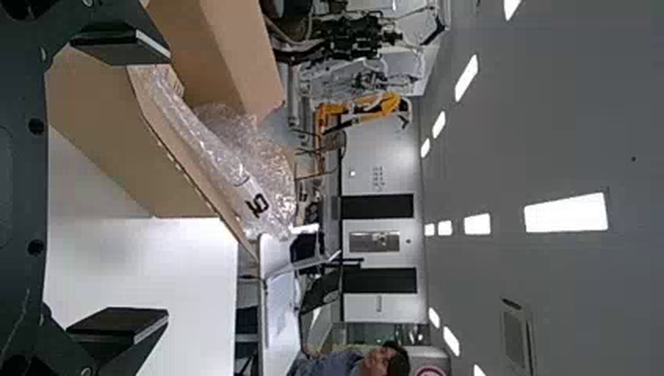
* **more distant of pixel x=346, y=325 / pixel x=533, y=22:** pixel x=346, y=325
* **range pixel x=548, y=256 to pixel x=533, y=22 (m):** 2.28
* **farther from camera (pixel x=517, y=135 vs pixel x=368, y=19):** pixel x=517, y=135
